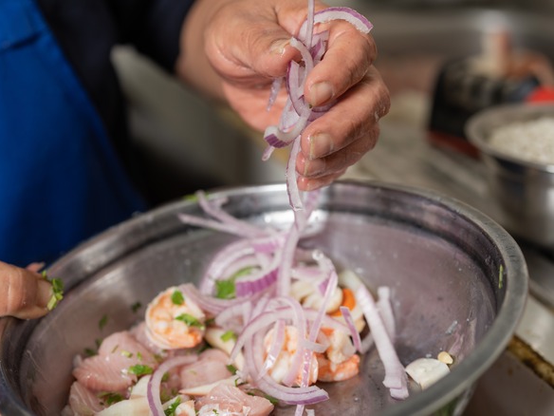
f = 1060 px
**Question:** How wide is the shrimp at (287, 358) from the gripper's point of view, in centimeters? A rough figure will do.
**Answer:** 3 cm

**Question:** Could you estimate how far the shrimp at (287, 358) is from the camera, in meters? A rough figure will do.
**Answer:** 0.68 m

